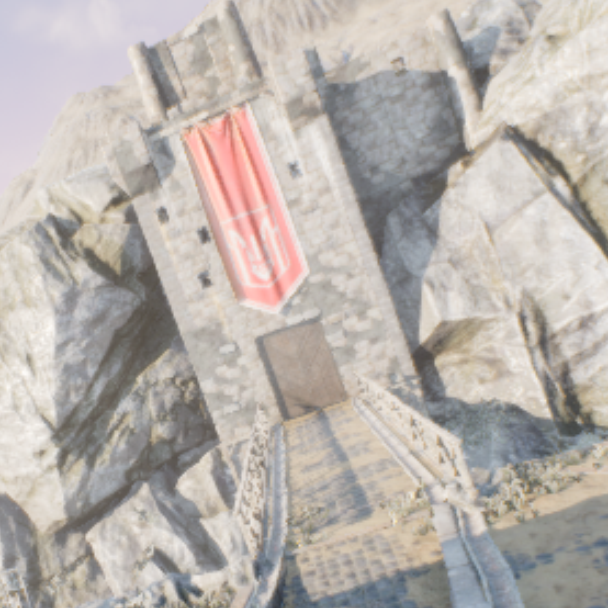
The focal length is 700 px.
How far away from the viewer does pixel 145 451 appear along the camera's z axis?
1268 inches

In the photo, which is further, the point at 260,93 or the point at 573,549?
the point at 260,93

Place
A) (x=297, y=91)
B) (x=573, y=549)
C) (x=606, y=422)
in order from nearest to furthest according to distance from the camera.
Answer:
1. (x=573, y=549)
2. (x=606, y=422)
3. (x=297, y=91)

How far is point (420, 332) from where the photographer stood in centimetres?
3258

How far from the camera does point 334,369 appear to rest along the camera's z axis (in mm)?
32206

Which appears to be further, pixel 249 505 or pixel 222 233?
pixel 222 233

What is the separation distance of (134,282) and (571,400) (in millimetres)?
19103

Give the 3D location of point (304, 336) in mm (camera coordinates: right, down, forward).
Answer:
(-218, 1601, 32174)

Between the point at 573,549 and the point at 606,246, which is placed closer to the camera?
the point at 573,549

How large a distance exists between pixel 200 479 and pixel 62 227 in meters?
14.6

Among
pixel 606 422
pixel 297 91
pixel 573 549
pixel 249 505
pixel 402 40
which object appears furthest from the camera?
pixel 402 40

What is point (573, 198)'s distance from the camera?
31253 mm

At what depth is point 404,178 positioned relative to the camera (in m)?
35.3

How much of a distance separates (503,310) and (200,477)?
14831 millimetres

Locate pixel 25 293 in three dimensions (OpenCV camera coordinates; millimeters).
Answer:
(-13570, -595, 32630)

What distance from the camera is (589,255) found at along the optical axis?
30.1m

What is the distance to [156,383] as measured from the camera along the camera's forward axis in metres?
32.7

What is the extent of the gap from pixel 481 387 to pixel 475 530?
19240mm

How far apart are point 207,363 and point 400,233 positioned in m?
10.6

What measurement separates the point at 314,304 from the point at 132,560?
1415cm

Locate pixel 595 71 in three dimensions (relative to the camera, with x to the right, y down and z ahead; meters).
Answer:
(10.71, -8.62, 32.15)

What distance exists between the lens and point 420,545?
1291 centimetres

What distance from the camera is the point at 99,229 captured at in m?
34.1
